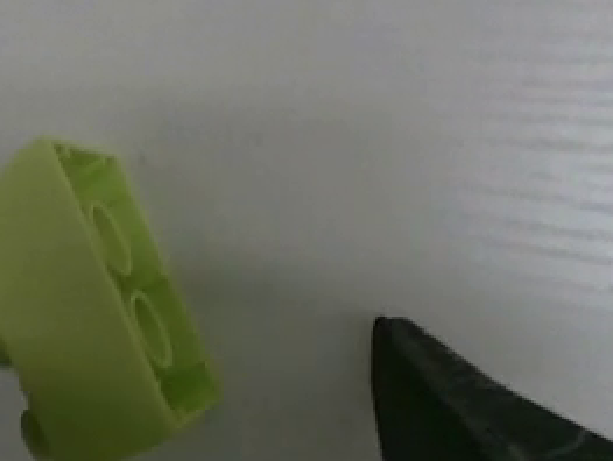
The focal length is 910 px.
Work out how far the spot at pixel x=520, y=224 is from the camera's viewpoint. Give it in mm. -> 149 mm
Give me the depth of the spot at pixel x=231, y=138. Give it in mm. -> 155 mm
How much greater is the camera distance to the spot at pixel x=124, y=154 than to the spot at pixel x=404, y=438? Give it in mm. -> 33 mm
what is distance of the spot at pixel x=297, y=320 to the camera
Give it in mm. -> 153 mm
What depth would a depth sensor at the camera report for the spot at pixel x=299, y=187? Give it in mm. -> 153 mm
